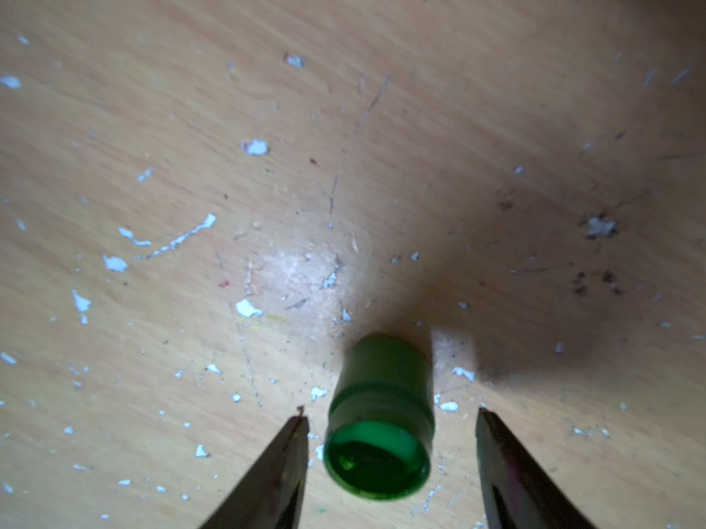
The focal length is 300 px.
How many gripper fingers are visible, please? Two gripper fingers.
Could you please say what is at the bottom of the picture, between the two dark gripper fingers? It is a small, green, cylindrical object with a round, hollow-looking end.
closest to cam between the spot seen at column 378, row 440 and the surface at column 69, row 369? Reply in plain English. In the comparison between the spot seen at column 378, row 440 and the surface at column 69, row 369, the closer to the camera is the spot seen at column 378, row 440.
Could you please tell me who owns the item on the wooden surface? Sorry, the photo can't tell me.
